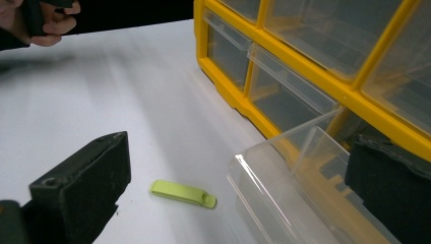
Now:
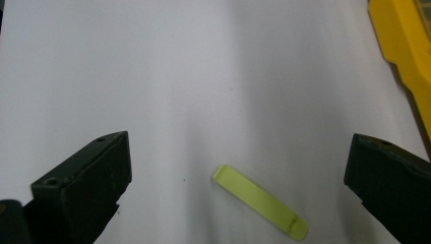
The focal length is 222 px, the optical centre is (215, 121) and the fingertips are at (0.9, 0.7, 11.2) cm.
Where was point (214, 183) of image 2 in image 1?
[152, 194]
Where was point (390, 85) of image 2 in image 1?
[240, 119]
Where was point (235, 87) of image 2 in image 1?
[153, 141]
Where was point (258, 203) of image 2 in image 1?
[180, 192]
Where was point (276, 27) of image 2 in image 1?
[169, 107]
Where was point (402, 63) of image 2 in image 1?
[237, 106]
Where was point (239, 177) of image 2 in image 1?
[165, 182]
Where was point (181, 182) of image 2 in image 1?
[129, 202]
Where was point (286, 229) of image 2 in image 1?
[200, 200]
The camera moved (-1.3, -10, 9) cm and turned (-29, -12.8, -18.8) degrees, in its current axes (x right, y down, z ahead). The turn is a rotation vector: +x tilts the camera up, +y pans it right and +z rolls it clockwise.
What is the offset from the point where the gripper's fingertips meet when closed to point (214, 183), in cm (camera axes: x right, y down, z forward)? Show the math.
Match in image 1: (152, 194)
Lens distortion: small
With the camera's turn undone = (152, 194) rotated by (29, 12.8, 18.8) degrees = (203, 65)
Shift in y = 65 - 183 = -118 px
Pixels from centre = 65 - 121 = -56 px
Depth = (focal length × move down - pixels from centre × move ahead) / shift = (222 × (-10) - (-56) × 9) / (-118) = (-2220 - (-504)) / (-118) = -1716 / (-118) = 14.5 cm
Right of the camera = (x - centre x) × depth / focal length = (214 - 215) × 14.5 / 222 = -0.1 cm
Down from the camera = (y - centre y) × depth / focal length = (183 - 121) × 14.5 / 222 = 4.0 cm
Offset = (right, down, depth) - fingertips = (-0.1, 4.0, 14.5) - (0.9, 0.7, 11.2) = (-1.0, 3.3, 3.3) cm
Is that point where the fingertips would close? no
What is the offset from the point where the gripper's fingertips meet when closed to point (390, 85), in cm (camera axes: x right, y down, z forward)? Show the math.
Match in image 1: (240, 119)
Lens distortion: small
With the camera's turn undone = (240, 119) rotated by (29, 12.8, 18.8) degrees = (320, 14)
Shift in y = 14 - 85 = -71 px
Pixels from centre = 14 - 121 = -107 px
Depth = (focal length × move down - pixels from centre × move ahead) / shift = (222 × (-10) - (-107) × 9) / (-71) = (-2220 - (-963)) / (-71) = -1257 / (-71) = 17.7 cm
Right of the camera ≈ 14.2 cm
Down from the camera ≈ -2.9 cm
Offset = (right, down, depth) - fingertips = (14.2, -2.9, 17.7) - (0.9, 0.7, 11.2) = (13.3, -3.6, 6.5) cm
Is that point where the fingertips would close? no
